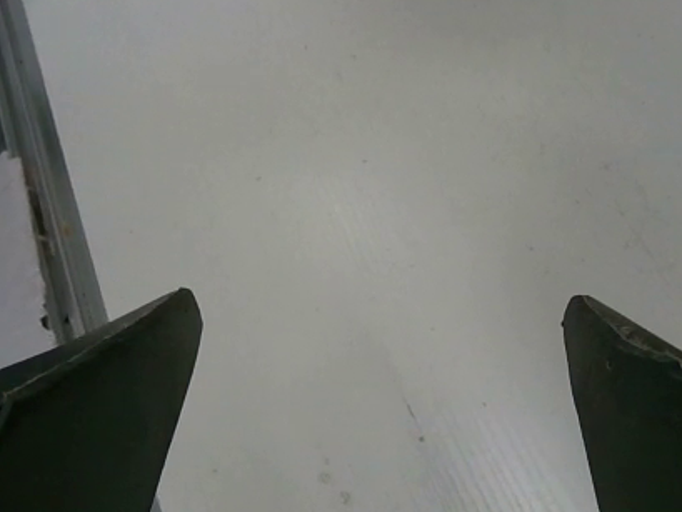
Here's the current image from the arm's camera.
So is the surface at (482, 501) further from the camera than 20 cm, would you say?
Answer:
yes
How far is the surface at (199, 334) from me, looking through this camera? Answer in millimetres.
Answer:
About 155 mm from the camera.
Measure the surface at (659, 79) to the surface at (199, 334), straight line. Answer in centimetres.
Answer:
25.3 cm or so.
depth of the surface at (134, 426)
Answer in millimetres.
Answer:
Approximately 120 mm.
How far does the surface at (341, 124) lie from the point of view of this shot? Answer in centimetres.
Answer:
38.4 cm, roughly.
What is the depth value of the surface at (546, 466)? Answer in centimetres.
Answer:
It's 27.7 cm away.
